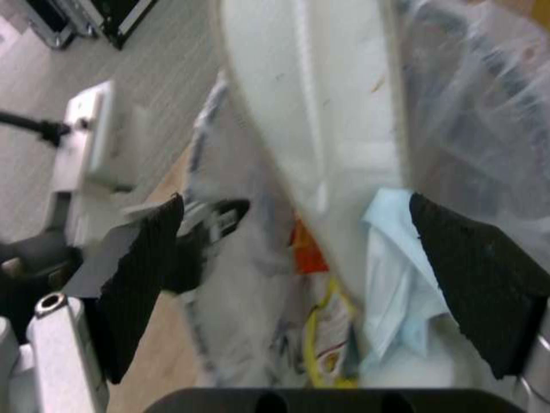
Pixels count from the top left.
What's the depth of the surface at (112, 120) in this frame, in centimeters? Roughly 12.4 cm.
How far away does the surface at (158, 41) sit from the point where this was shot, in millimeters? Roughly 1105 mm.
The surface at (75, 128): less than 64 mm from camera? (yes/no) No.
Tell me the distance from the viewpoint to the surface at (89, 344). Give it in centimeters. Roughly 6.6 cm.
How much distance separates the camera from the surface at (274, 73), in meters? Roughly 0.149 m.
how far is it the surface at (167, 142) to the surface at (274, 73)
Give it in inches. Roughly 30.3 in.
